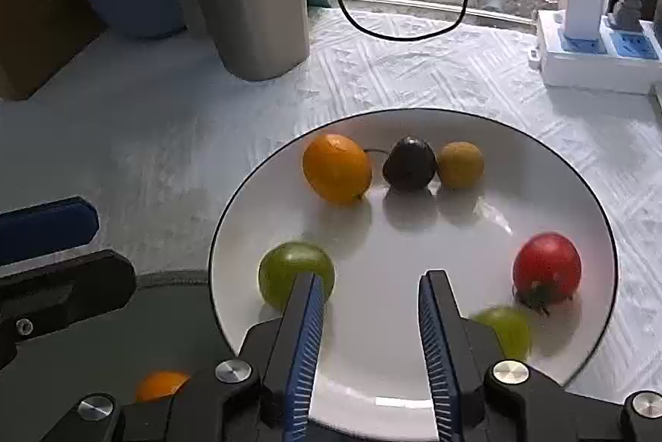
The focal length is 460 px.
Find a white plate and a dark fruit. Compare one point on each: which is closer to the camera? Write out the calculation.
White plate: at (369, 388), depth ~ 17.0 cm
Dark fruit: at (411, 164), depth ~ 23.1 cm
Depths: 17.0 < 23.1
Answer: white plate
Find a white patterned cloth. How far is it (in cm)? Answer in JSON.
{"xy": [148, 130], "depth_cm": 31.1}
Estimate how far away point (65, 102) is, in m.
0.351
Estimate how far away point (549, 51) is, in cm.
29.6
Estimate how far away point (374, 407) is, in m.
0.158
